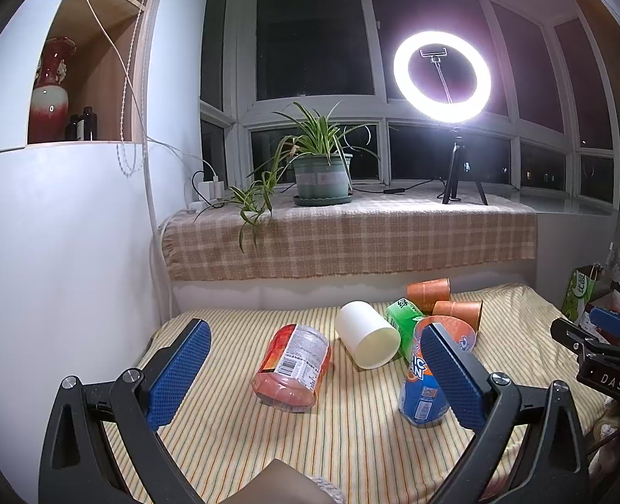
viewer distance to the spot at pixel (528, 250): 0.47 m
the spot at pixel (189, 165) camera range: 0.65 m
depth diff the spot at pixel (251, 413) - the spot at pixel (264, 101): -0.79 m
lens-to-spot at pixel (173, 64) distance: 0.48 m
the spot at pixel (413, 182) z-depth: 1.17 m
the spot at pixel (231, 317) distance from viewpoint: 0.50 m
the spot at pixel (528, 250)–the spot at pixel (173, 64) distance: 1.06 m
